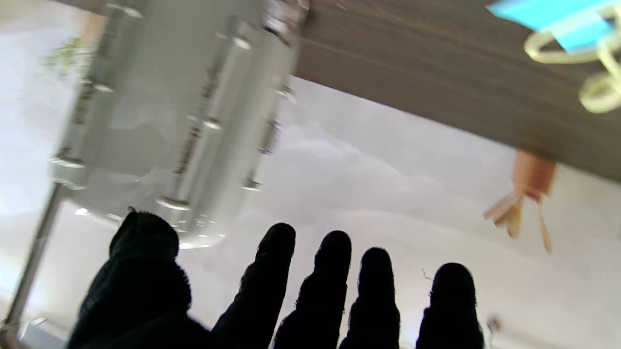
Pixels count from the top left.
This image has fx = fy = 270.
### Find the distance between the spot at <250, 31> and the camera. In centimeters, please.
21.5 centimeters

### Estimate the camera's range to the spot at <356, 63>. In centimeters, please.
35.6 centimeters

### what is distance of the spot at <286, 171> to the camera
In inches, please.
17.6 inches

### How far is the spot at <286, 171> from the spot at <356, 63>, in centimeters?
19.4 centimeters

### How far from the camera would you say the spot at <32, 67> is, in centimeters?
51.5 centimeters

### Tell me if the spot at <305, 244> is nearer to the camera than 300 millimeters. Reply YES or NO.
NO

